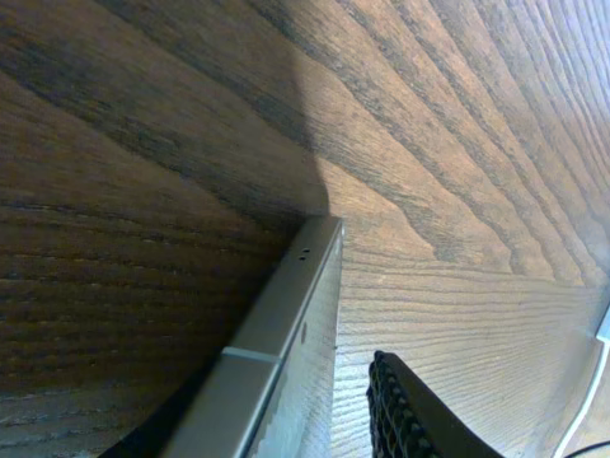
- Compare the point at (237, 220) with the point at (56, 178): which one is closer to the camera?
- The point at (56, 178)
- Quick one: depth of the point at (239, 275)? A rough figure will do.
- Approx. 0.09 meters
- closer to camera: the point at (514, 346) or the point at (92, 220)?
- The point at (92, 220)
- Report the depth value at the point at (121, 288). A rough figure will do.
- Approx. 0.07 meters
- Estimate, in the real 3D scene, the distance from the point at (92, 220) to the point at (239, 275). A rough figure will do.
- Approx. 0.03 meters
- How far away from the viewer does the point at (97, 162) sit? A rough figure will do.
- Approx. 0.06 meters
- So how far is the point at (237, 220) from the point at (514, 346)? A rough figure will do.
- Approx. 0.25 meters
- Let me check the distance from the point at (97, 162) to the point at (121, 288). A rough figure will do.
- Approx. 0.02 meters
